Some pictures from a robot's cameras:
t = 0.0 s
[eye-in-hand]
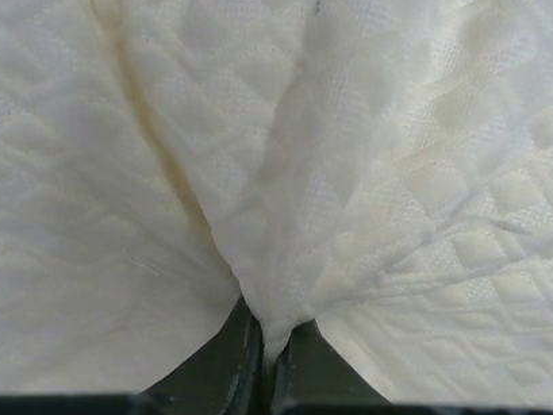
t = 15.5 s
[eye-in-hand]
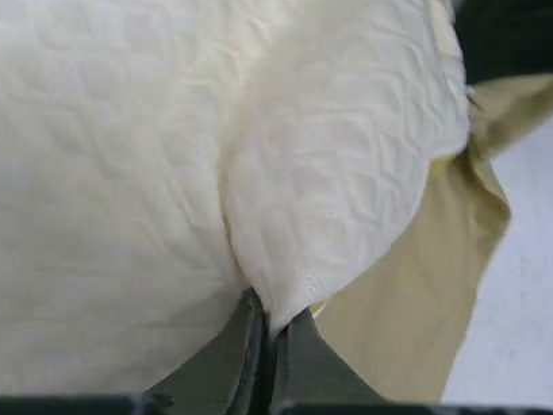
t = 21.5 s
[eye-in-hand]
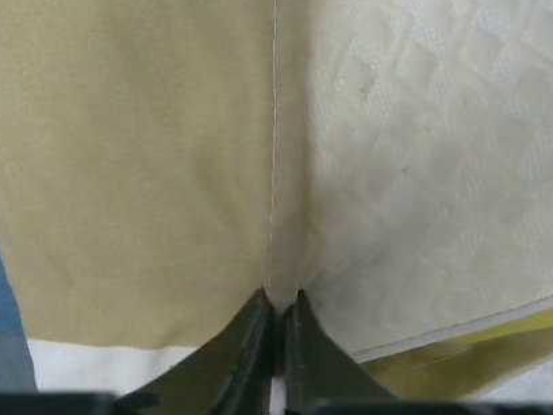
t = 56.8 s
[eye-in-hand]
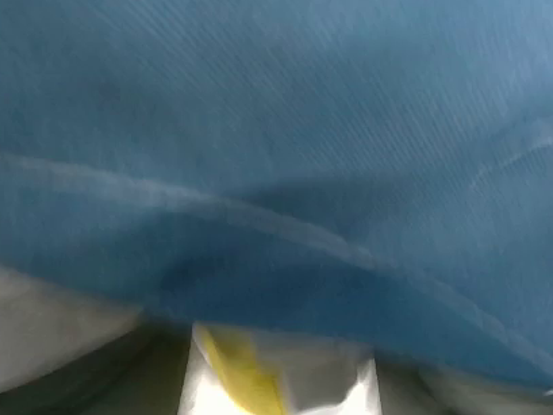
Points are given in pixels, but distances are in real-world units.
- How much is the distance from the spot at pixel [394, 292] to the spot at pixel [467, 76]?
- My estimate is 4.2 centimetres.
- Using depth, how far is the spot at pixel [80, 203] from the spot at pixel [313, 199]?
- Just about 4.1 centimetres.
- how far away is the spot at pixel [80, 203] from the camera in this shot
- Somewhere near 9.4 centimetres.
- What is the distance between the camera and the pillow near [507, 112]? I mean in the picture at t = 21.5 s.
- Roughly 15.6 centimetres from the viewpoint.
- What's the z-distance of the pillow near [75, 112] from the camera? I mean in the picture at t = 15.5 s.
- Approximately 16.2 centimetres.
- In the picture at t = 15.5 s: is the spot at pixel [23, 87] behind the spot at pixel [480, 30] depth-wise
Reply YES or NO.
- NO
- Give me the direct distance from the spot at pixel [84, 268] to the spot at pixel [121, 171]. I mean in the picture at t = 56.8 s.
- My estimate is 2.1 centimetres.
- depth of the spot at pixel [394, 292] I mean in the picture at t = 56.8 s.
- Maybe 10.2 centimetres.
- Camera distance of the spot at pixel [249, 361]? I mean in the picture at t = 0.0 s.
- 9.1 centimetres, roughly.
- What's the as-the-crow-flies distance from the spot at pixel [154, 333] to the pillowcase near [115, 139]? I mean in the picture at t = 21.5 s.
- Best guess: 6.5 centimetres.
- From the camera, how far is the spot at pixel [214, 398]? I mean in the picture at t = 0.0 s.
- I'd say 7.4 centimetres.
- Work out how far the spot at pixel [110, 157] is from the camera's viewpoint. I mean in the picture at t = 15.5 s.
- 16.5 centimetres.
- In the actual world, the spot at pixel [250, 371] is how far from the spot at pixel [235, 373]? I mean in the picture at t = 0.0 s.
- They're about 0.4 centimetres apart.
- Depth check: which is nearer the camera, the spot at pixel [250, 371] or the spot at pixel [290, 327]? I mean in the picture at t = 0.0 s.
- It looks like the spot at pixel [250, 371] is nearer.
